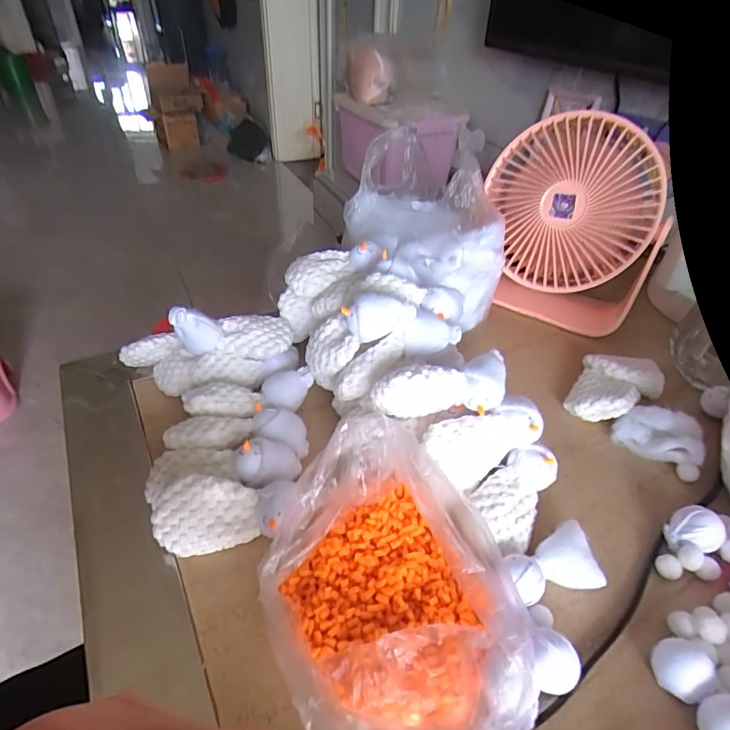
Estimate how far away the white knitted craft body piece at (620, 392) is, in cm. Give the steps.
Edge pixels: (571, 388), (664, 388)
Real size ~ 7.4 cm
Apparent size = 664 - 571 = 93 px
Focal length ~ 470 px
Depth = focal length * real size / apparent size = 470 * 7.4 / 93 = 37.4 cm
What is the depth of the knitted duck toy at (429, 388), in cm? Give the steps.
Edge pixels: (370, 403), (506, 377)
Real size ~ 8.4 cm
Apparent size = sqrt((506 - 370)**2 + (403 - 377)**2) = 138 px
Depth = focal length * real size / apparent size = 470 * 8.4 / 138 = 28.6 cm
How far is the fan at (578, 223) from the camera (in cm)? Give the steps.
Edge pixels: (586, 109), (586, 336)
Real size ~ 20.5 cm
Apparent size = 336 - 109 = 227 px
Depth = focal length * real size / apparent size = 470 * 20.5 / 227 = 42.4 cm
